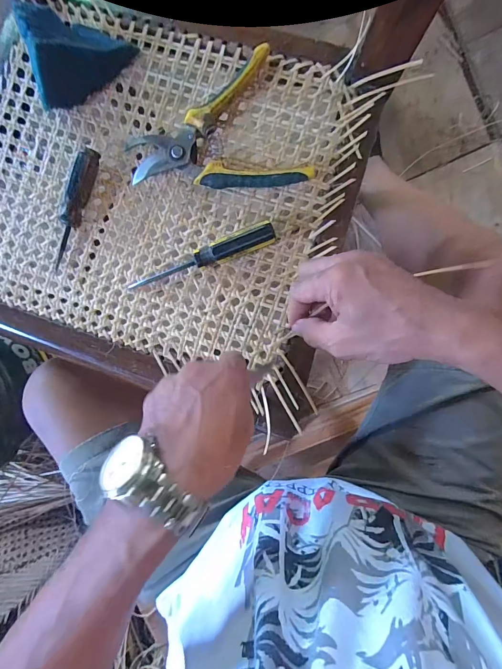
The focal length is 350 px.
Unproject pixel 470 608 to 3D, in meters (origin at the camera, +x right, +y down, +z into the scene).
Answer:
(0.159, 0.198, 0.252)

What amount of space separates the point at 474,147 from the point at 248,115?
0.629 m

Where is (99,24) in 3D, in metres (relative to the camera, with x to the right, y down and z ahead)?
(-0.165, -0.337, 0.377)

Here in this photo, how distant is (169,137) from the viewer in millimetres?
368

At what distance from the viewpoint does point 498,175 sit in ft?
2.392

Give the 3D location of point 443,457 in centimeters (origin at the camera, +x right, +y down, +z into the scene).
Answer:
(21.3, 13.7, 38.6)

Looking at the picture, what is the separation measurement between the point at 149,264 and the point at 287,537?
0.997 ft

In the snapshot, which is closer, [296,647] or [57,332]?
[296,647]

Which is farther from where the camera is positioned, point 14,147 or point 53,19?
point 14,147

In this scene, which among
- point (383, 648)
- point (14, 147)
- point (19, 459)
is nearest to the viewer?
point (383, 648)

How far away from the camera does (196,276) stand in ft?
1.232

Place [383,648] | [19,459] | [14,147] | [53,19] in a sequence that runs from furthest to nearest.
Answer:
[19,459], [14,147], [53,19], [383,648]

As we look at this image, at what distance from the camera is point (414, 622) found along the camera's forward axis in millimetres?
211

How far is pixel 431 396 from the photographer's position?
15.95 inches

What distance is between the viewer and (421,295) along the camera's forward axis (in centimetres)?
24.7

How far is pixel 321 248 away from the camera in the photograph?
14.27 inches

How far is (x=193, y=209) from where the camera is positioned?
0.373 metres

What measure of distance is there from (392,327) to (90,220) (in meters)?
0.332

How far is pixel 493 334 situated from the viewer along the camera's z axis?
0.227m

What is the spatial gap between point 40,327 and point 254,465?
43.6cm

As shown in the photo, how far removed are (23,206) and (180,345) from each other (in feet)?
0.773

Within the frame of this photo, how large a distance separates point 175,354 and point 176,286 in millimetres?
75
